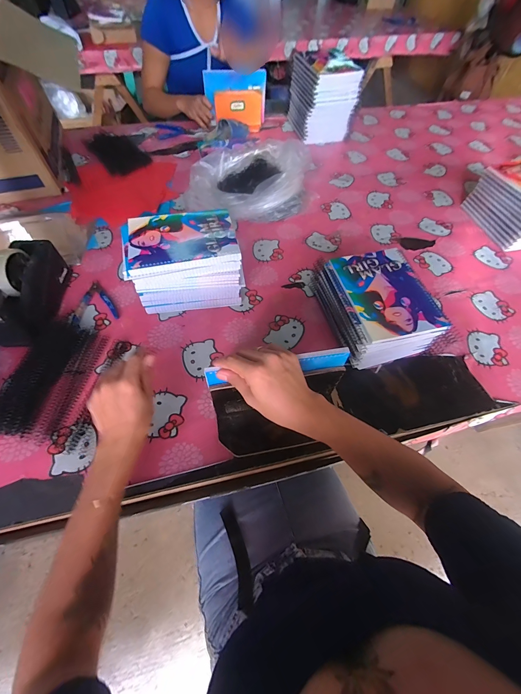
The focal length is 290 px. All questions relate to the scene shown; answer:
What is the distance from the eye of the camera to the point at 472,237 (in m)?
0.771

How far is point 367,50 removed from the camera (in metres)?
1.865

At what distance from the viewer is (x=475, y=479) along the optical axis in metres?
1.311

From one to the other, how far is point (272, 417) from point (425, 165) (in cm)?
109.6

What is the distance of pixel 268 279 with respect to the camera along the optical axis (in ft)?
2.216

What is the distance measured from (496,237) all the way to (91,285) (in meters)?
0.997

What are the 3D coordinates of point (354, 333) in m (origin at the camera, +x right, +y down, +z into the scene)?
(0.163, -0.023, 0.507)

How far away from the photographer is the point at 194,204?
79.1cm

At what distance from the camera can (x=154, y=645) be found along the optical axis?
1012mm

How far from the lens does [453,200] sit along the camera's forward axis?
874mm

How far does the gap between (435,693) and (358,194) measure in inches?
38.79

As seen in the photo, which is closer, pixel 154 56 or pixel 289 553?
pixel 289 553

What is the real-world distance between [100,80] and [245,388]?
230.6 centimetres

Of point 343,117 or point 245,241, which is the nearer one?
point 245,241

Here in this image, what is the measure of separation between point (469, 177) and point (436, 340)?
0.754 metres

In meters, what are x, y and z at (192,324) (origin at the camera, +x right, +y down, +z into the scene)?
(-0.142, -0.047, 0.605)

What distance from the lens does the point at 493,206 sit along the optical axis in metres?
0.762

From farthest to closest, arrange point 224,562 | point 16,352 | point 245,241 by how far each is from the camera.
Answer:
point 245,241, point 16,352, point 224,562

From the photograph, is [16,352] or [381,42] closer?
[16,352]

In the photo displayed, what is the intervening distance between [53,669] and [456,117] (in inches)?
72.71

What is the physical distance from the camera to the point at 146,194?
842 mm

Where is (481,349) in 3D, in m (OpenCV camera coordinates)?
(0.448, 0.006, 0.593)

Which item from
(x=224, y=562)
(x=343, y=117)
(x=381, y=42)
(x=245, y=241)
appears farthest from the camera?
(x=381, y=42)
